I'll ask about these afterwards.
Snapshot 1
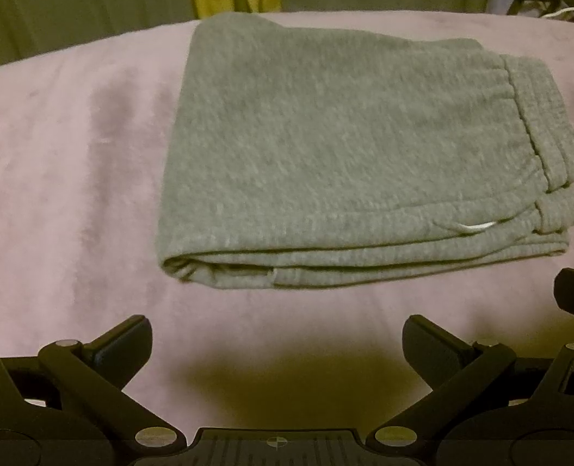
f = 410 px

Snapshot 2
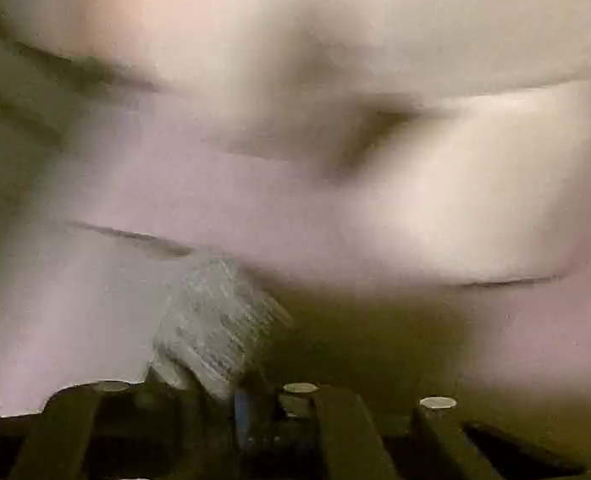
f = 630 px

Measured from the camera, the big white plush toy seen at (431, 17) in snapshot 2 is eighteen centimetres away.
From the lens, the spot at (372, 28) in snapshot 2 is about nineteen centimetres away.
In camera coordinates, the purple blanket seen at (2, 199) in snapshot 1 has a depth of thirty-three centimetres.
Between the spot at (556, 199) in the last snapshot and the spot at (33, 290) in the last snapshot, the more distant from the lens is the spot at (33, 290) in the last snapshot.
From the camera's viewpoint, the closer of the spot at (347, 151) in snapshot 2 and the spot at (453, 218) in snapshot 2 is the spot at (453, 218) in snapshot 2.
